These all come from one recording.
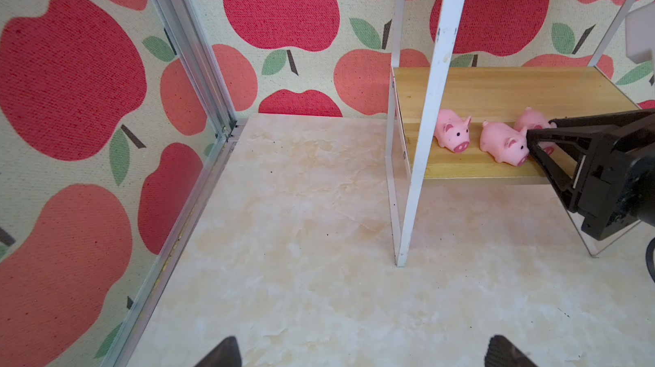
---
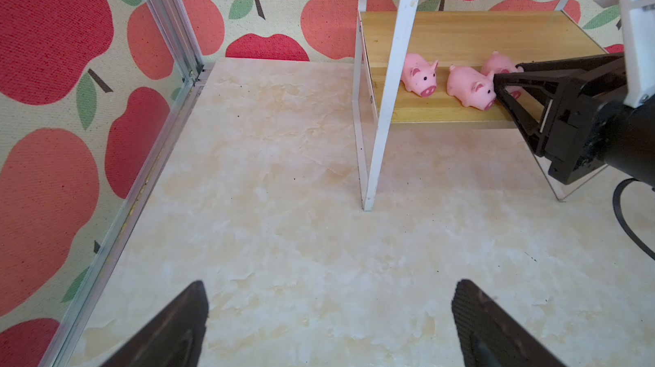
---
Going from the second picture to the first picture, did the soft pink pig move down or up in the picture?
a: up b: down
b

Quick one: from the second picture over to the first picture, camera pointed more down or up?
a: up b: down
a

